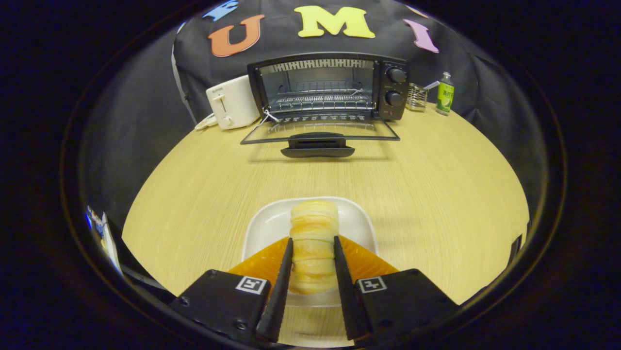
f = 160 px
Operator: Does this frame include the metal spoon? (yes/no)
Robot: No
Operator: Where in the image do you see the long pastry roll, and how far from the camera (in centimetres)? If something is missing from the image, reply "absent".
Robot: <314, 229>, 13.1 centimeters
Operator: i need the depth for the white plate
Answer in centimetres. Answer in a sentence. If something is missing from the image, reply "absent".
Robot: The white plate sits 16.8 centimeters from the camera.
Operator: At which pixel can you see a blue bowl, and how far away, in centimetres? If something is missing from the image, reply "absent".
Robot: absent
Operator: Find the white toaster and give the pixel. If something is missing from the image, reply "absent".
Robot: <233, 102>
